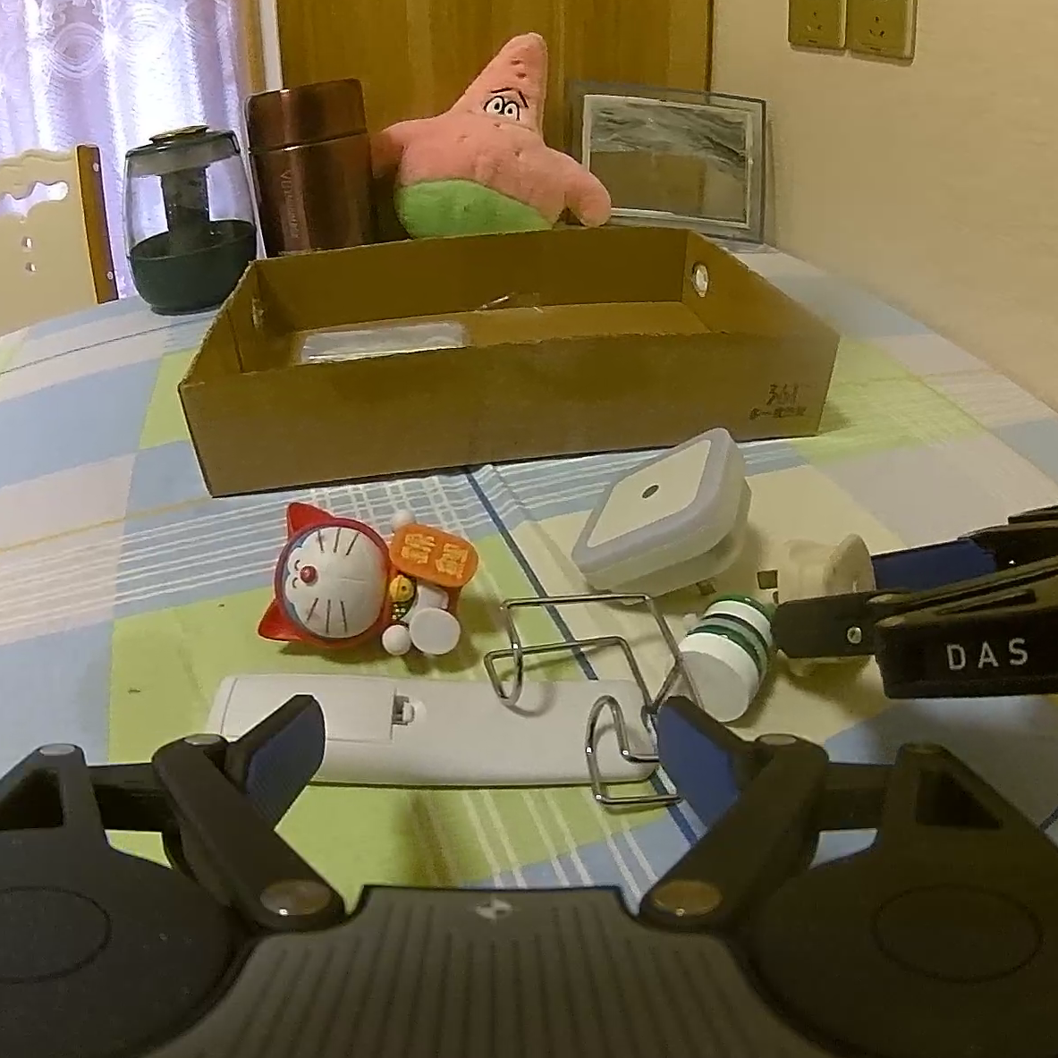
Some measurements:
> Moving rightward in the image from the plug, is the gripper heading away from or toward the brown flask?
away from
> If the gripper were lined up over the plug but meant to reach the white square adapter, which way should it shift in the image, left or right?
left
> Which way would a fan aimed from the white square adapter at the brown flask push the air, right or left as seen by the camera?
left
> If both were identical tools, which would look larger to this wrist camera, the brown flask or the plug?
the plug
